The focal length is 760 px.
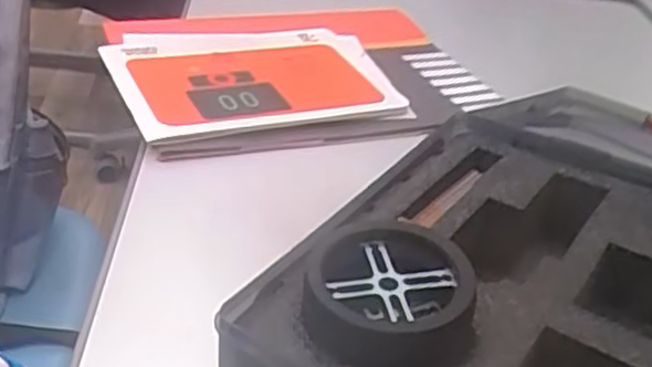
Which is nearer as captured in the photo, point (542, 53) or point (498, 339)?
point (498, 339)

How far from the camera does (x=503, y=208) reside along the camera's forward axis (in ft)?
1.270

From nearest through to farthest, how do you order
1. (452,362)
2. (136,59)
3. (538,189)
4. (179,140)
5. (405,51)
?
(452,362), (538,189), (179,140), (136,59), (405,51)

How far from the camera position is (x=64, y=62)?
1811mm

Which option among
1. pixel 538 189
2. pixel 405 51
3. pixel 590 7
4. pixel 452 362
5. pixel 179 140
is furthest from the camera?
pixel 590 7

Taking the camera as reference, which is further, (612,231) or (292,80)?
(292,80)

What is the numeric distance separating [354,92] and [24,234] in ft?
1.232

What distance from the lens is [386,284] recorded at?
0.995 ft

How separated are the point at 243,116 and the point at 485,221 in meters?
0.219

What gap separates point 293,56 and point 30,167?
0.274 metres

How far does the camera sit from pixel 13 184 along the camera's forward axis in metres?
0.677

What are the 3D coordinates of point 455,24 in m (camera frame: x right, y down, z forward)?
(0.148, -0.182, 0.885)

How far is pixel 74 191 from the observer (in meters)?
1.319

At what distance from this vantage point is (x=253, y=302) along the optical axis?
0.991ft

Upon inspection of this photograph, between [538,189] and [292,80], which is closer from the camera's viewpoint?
[538,189]

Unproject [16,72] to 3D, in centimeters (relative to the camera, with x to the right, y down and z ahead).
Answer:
(-26.9, -9.6, 63.6)

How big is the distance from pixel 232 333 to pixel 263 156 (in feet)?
0.827

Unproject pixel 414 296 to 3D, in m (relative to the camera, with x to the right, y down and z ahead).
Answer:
(0.035, 0.045, 0.302)

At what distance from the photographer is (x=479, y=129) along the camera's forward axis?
0.446 m

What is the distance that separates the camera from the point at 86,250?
0.768 meters

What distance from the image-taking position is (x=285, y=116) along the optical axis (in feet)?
1.782

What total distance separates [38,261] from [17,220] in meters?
0.059
